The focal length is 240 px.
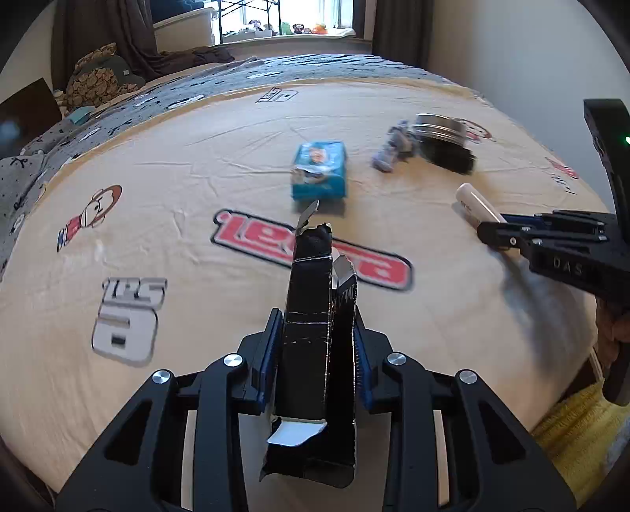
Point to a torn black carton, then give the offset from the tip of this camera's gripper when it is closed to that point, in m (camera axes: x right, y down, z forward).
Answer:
(315,338), offset (0.000, -0.002, -0.041)

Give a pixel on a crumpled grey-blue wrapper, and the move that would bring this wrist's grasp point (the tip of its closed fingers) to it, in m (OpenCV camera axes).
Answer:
(393,149), offset (0.079, -0.139, 0.087)

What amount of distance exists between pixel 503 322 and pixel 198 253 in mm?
209

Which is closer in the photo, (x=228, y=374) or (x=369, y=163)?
(x=228, y=374)

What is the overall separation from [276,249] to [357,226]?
0.059m

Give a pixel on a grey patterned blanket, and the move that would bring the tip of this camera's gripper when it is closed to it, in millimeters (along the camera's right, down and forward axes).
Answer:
(275, 68), offset (-118, -591, 435)

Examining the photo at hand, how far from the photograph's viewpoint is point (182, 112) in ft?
1.184

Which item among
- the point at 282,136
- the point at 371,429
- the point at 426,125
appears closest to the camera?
the point at 371,429

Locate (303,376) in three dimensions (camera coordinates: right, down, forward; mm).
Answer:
(-4, 45, 81)

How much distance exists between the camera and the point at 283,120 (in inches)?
11.52

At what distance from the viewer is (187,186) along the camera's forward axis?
0.206 m

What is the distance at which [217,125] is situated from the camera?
298 mm

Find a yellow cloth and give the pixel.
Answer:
(582, 429)

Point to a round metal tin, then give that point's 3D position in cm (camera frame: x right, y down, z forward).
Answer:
[440,128], at (13.3, -13.3, 20.7)

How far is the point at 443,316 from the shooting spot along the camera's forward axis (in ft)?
0.405

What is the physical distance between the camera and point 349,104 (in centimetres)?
33.8

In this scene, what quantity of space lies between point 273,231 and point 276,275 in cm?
3.7

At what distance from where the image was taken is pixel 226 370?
7.0 cm

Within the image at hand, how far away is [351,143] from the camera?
0.802 ft

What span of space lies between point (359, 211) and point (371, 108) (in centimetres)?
25.6

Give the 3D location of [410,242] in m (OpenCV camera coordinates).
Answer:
(0.066, -0.008, 0.159)

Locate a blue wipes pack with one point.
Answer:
[320, 171]

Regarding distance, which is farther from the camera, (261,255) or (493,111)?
(493,111)
